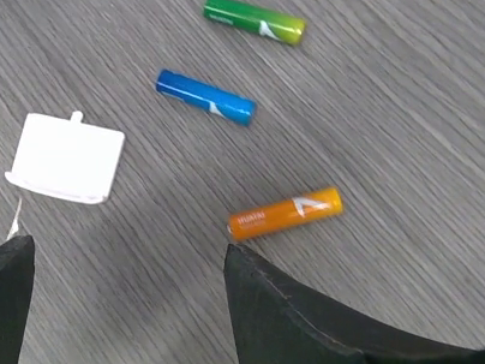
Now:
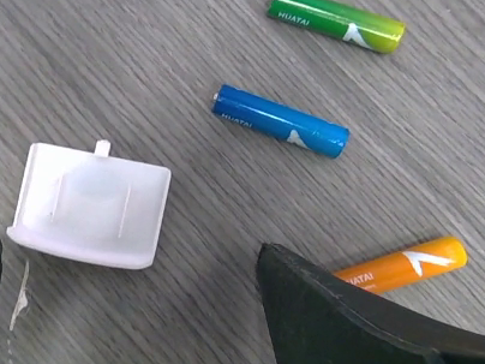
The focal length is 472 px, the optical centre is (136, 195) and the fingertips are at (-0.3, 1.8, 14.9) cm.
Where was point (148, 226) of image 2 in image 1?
[105, 175]
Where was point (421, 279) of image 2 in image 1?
[310, 221]
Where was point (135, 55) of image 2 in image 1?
[106, 50]
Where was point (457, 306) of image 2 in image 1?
[342, 247]
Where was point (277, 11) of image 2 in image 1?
[208, 14]
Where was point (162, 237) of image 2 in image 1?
[115, 183]
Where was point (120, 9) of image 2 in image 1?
[99, 16]
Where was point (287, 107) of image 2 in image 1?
[209, 86]
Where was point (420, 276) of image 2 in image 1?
[305, 217]
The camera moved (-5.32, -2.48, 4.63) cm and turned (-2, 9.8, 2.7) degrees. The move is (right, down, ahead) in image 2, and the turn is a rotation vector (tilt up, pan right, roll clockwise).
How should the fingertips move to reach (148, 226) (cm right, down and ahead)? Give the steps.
Match in image 1: (105, 175)
Lens distortion: small
Corrected for the turn = (105, 175) rotated by (2, -9.8, -2.7) degrees = (21, 161)
Parallax in x = 21 - 148 = -127 px
Pixels from centre = 21 - 136 = -115 px
Depth = (focal length * move right - pixels from centre * move ahead) / parallax = (472 * (-5.32) - (-115) * 4.63) / (-127) = (-2511.04 - (-532.45)) / (-127) = -1978.59 / (-127) = 15.6 cm
Right of the camera = (x - centre x) * depth / focal length = (148 - 136) * 15.6 / 472 = 0.4 cm
Down from the camera = (y - centre y) * depth / focal length = (226 - 195) * 15.6 / 472 = 1.0 cm
Offset = (right, down, depth) - fingertips = (0.4, 1.0, 15.6) - (-0.3, 1.8, 14.9) = (0.7, -0.8, 0.7) cm
Between the fingers? maybe
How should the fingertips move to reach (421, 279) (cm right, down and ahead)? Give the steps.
Match in image 1: (310, 221)
Lens distortion: small
Corrected for the turn = (310, 221) rotated by (2, -9.8, -2.7) degrees = (223, 198)
Parallax in x = 223 - 421 = -198 px
Pixels from centre = 223 - 136 = 87 px
Depth = (focal length * move right - pixels from centre * move ahead) / parallax = (472 * (-5.32) - 87 * 4.63) / (-198) = (-2511.04 - 402.81) / (-198) = -2913.85 / (-198) = 14.7 cm
Right of the camera = (x - centre x) * depth / focal length = (421 - 136) * 14.7 / 472 = 8.9 cm
Down from the camera = (y - centre y) * depth / focal length = (279 - 195) * 14.7 / 472 = 2.6 cm
Offset = (right, down, depth) - fingertips = (8.9, 2.6, 14.7) - (-0.3, 1.8, 14.9) = (9.2, 0.8, -0.2) cm
Between the fingers? no
